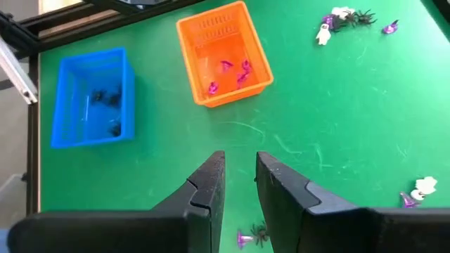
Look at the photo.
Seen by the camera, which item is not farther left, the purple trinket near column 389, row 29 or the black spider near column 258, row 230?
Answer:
the purple trinket
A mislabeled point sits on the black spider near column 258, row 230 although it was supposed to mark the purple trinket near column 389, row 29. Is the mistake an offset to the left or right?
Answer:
left
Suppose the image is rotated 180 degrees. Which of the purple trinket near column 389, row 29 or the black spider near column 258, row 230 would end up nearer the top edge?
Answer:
the black spider
